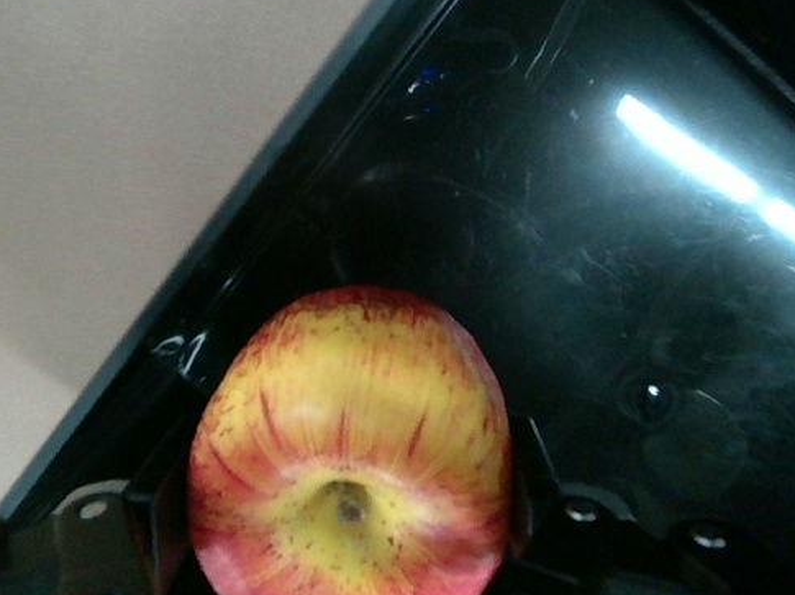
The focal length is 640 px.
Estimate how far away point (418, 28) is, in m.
0.206
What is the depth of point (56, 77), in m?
0.223
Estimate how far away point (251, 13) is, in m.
0.212
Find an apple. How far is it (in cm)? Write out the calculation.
Location: (348, 476)
Opposite edges: (192, 448), (508, 448)
Apparent size = 508 − 192 = 316 px
Physical size ≈ 6.7 cm
Distance = focal length × physical size / apparent size = 640 × 6.7 / 316 = 13.6 cm
